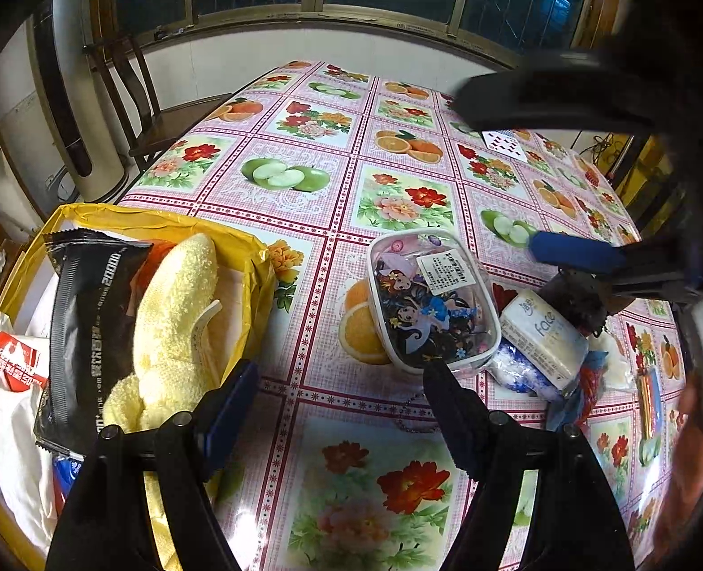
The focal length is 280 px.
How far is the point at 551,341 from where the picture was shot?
134 mm

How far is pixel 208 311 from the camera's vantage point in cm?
11.4

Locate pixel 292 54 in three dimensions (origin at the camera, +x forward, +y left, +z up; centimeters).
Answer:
(89.2, 24.6, 103.2)

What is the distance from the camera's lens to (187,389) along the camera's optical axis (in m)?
0.09

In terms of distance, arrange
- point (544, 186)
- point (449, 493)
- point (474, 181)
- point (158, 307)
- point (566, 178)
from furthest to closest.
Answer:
1. point (566, 178)
2. point (544, 186)
3. point (474, 181)
4. point (449, 493)
5. point (158, 307)

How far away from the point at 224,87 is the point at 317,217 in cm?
136.4

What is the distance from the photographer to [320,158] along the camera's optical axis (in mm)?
270

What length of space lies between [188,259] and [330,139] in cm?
24.1

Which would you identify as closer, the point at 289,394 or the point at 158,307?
the point at 158,307

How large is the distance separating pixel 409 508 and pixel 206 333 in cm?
14.8

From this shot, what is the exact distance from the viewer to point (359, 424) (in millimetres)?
145

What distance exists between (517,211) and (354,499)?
0.32 metres

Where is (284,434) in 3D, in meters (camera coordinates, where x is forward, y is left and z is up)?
(0.136, 0.037, -0.084)

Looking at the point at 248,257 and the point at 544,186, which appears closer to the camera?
the point at 248,257

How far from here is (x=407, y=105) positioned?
405mm

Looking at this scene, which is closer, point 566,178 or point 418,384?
point 418,384

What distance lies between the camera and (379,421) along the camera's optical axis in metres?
0.15

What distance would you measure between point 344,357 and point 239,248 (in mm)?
92

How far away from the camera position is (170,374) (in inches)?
3.56

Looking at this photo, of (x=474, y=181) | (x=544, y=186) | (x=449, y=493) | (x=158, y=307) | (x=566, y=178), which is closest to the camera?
(x=158, y=307)

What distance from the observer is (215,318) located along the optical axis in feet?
0.52

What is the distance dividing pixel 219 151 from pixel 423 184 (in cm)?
22.1

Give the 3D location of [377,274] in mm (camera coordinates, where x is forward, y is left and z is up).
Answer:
(167, -16, 7)
